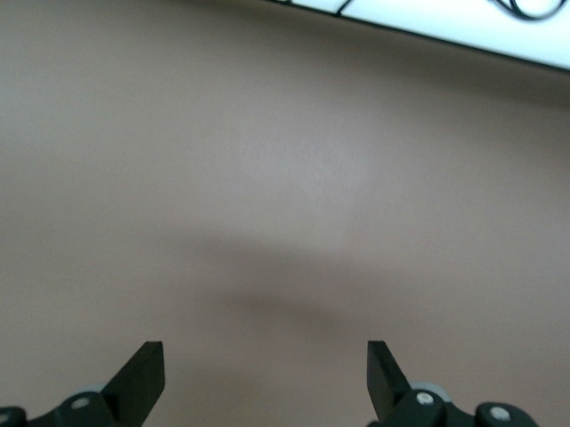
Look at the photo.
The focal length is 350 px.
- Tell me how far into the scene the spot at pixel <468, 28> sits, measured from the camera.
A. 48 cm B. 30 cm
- A
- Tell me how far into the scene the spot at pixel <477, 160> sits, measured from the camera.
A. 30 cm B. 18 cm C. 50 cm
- C
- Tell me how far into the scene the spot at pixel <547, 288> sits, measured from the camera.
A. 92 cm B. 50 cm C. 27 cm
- B
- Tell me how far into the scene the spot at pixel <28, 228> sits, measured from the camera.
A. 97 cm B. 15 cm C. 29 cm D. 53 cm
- D
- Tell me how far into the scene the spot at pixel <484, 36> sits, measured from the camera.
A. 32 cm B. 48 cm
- B
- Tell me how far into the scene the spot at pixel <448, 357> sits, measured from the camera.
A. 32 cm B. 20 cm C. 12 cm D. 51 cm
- D
